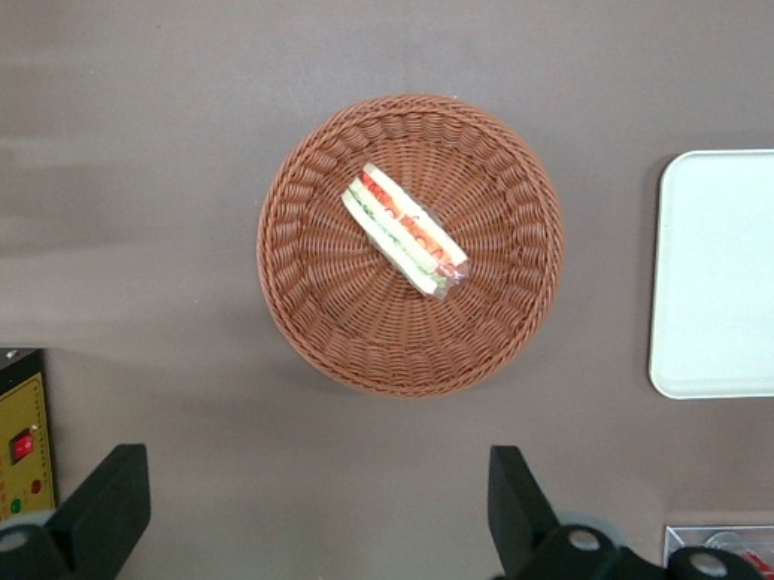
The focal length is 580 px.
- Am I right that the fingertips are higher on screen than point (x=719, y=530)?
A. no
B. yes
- B.
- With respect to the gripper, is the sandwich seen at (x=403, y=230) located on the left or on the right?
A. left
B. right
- B.
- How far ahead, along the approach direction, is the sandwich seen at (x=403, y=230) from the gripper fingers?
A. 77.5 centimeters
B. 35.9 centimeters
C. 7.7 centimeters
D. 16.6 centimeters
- B.
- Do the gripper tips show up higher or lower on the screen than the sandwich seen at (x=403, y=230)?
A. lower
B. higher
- A.
